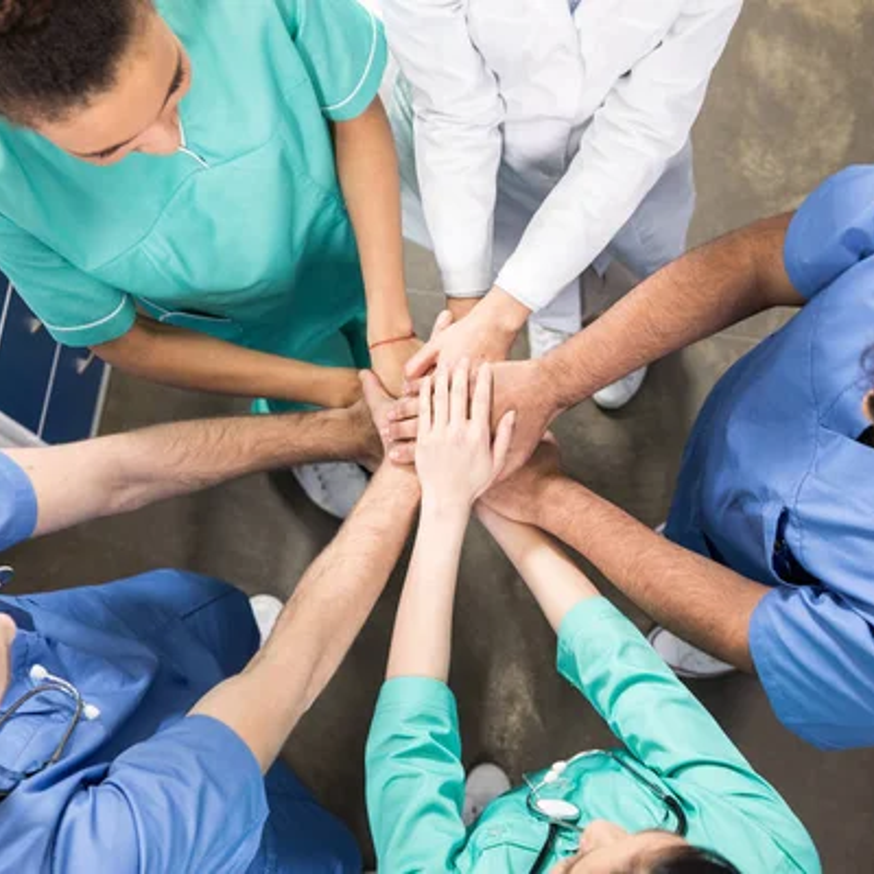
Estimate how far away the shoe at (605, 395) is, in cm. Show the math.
Edges: (527, 340), (639, 389)
Real size across the line of sight ≈ 30.9 cm
Size in pixels = sqrt((639 - 527)^2 + (389 - 340)^2) = 122 px
Focal length ≈ 920 px
Depth = focal length * real size / size in pixels = 920 * 30.9 / 122 = 233.0 cm
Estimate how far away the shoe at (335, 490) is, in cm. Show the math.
Edges: (292, 474), (370, 475)
Real size across the line of sight ≈ 19.1 cm
Size in pixels = sqrt((370 - 292)^2 + (475 - 474)^2) = 78 px
Depth = focal length * real size / size in pixels = 920 * 19.1 / 78 = 225.3 cm
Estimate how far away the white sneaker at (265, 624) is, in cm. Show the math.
Edges: (250, 597), (261, 646)
Real size across the line of sight ≈ 12.3 cm
Size in pixels = sqrt((261 - 250)^2 + (646 - 597)^2) = 50 px
Depth = focal length * real size / size in pixels = 920 * 12.3 / 50 = 226.3 cm
